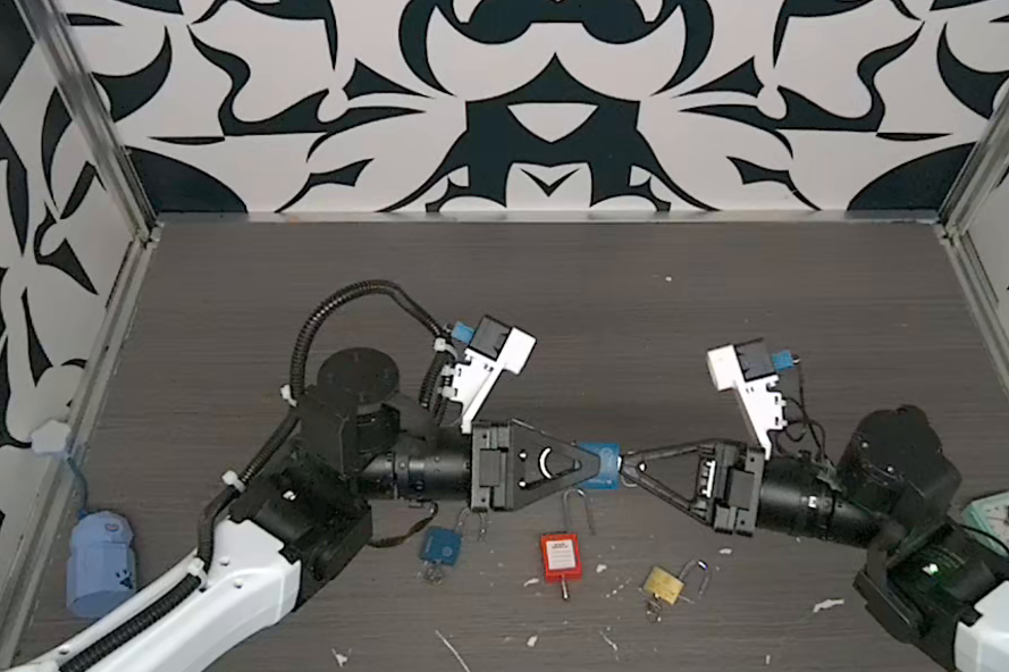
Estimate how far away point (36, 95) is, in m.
1.045
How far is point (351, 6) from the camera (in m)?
1.034
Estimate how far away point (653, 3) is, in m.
1.041
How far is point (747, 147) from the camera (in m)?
1.197
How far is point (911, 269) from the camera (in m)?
1.234
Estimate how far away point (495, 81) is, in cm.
111.8
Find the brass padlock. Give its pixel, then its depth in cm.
(667, 586), 89.8 cm
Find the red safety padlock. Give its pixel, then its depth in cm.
(561, 555), 89.8 cm
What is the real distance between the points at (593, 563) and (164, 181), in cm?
80.8
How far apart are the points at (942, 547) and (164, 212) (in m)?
1.108
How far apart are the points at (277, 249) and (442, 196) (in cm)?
25.3
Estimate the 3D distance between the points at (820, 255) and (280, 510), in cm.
94.2
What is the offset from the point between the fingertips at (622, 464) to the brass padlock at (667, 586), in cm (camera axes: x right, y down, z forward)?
7.6, 16.6, 22.0
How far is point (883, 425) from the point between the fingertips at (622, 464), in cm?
19.5
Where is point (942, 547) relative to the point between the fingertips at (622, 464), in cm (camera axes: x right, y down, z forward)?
21.6, 4.5, -7.3
